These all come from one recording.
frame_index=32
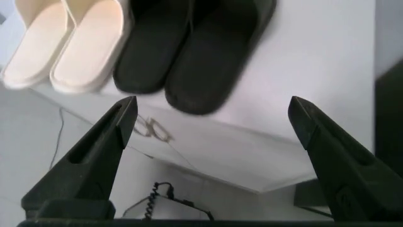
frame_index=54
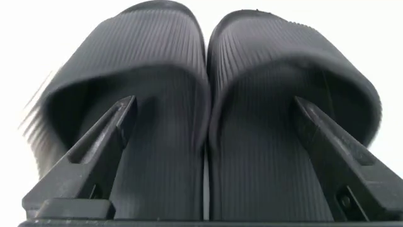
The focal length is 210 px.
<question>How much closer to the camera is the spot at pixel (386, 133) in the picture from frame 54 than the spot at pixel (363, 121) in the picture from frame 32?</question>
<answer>50 millimetres</answer>
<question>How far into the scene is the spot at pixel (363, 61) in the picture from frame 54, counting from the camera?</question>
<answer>208 millimetres</answer>
